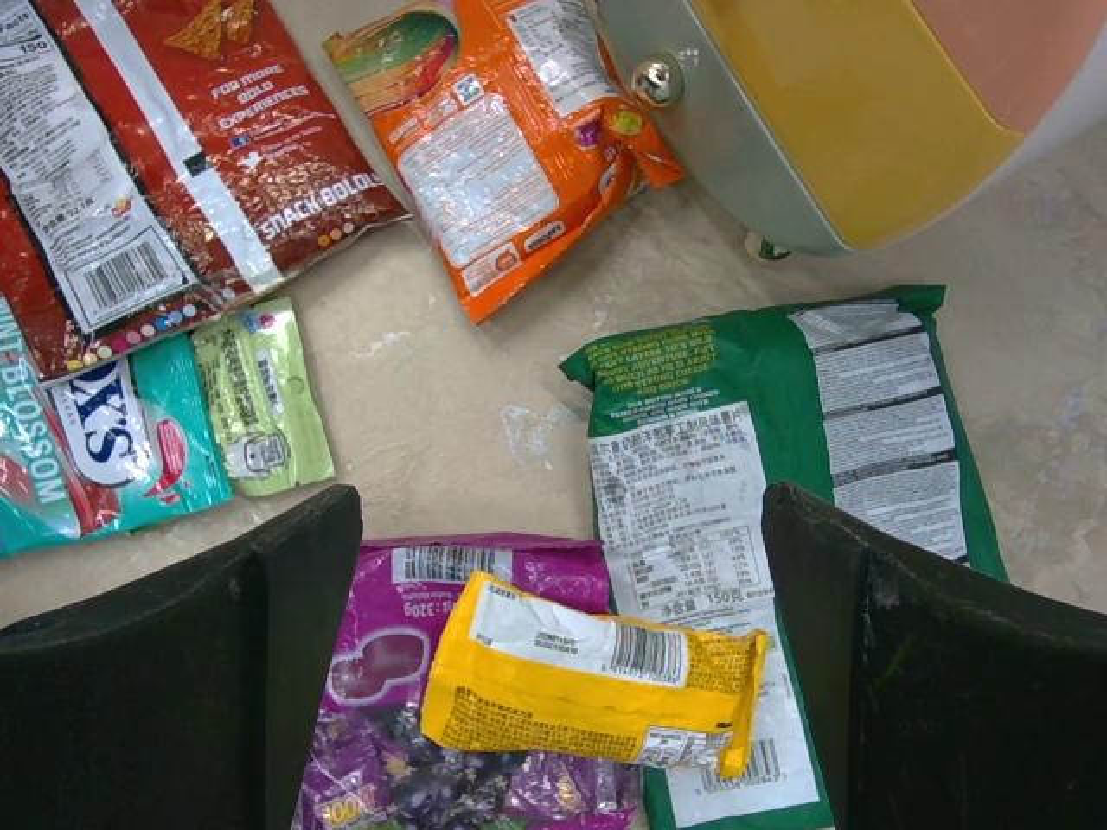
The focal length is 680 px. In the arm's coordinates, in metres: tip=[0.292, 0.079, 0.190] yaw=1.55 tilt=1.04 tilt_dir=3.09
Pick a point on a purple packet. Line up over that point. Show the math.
Purple packet: at (390, 744)
Spot straight below the gripper: (544, 509)
Gap right in the picture ≈ -0.058 m
Gap up in the picture ≈ -0.088 m
Picture right, in the arm's axes = (cos(yaw), sin(yaw)) = (cos(1.55), sin(1.55)) = (0.021, 1.000)
Picture up, in the arm's axes = (-sin(yaw), cos(yaw)) = (-1.000, 0.021)
Move = gap right × picture right + gap up × picture up = -0.058 × (0.021, 1.000) + (-0.088) × (-1.000, 0.021) = (0.087, -0.060) m
Goal = tip + move = (0.292, 0.079) + (0.087, -0.060) = (0.379, 0.019) m
Distance to move = √(0.087² + (-0.060)²) = 0.106 m
Lined up before moving (within 0.02 m)? 0.106 ≥ 0.02, so no
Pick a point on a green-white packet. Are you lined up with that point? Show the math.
Green-white packet: at (689, 493)
Spot straight below the gripper: (544, 509)
Gap right in the picture ≈ 0.065 m
Gap up in the picture ≈ 0.006 m
Picture right, in the arm's axes = (cos(yaw), sin(yaw)) = (cos(1.55), sin(1.55)) = (0.021, 1.000)
Picture up, in the arm's axes = (-sin(yaw), cos(yaw)) = (-1.000, 0.021)
Move = gap right × picture right + gap up × picture up = 0.065 × (0.021, 1.000) + 0.006 × (-1.000, 0.021) = (-0.005, 0.065) m
Goal = tip + move = (0.292, 0.079) + (-0.005, 0.065) = (0.287, 0.144) m
Distance to move = √((-0.005)² + 0.065²) = 0.065 m
Lined up (within 0.02 m)? 0.065 ≥ 0.02, so no
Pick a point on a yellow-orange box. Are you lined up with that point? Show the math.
Yellow-orange box: at (588, 692)
Spot straight below the gripper: (544, 509)
Gap right in the picture ≈ 0.015 m
Gap up in the picture ≈ -0.067 m
Picture right, in the arm's axes = (cos(yaw), sin(yaw)) = (cos(1.55), sin(1.55)) = (0.021, 1.000)
Picture up, in the arm's axes = (-sin(yaw), cos(yaw)) = (-1.000, 0.021)
Move = gap right × picture right + gap up × picture up = 0.015 × (0.021, 1.000) + (-0.067) × (-1.000, 0.021) = (0.067, 0.014) m
Goal = tip + move = (0.292, 0.079) + (0.067, 0.014) = (0.359, 0.093) m
Distance to move = √(0.067² + 0.014²) = 0.068 m
Lined up (within 0.02 m)? 0.068 ≥ 0.02, so no
